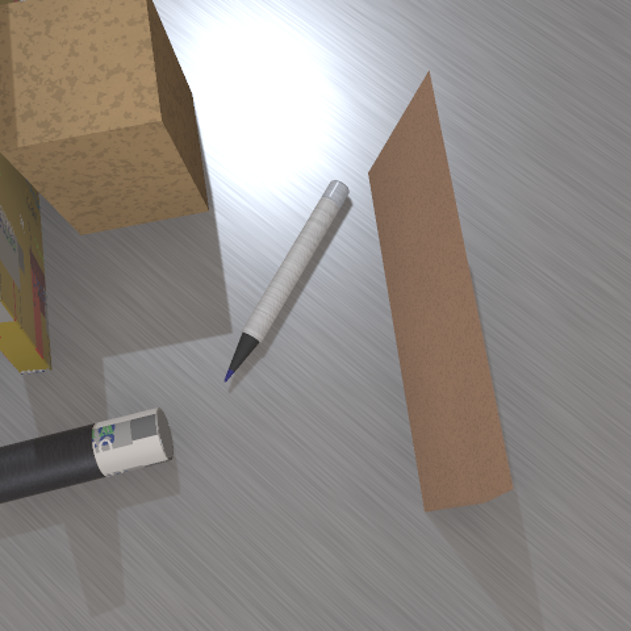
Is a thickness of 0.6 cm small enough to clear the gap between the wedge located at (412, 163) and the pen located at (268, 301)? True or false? True.
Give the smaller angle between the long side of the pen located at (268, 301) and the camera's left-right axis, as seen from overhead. About 61°.
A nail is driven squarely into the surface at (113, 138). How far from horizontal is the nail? About 0°.
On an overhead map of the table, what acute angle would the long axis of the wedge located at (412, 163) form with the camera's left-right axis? About 83°.
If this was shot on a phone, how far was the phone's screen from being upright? About 73°.
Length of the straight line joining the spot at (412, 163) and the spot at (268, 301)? About 7.9 cm.
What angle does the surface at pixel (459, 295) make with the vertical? About 18°.
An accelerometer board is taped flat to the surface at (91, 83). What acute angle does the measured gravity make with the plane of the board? About 90°.
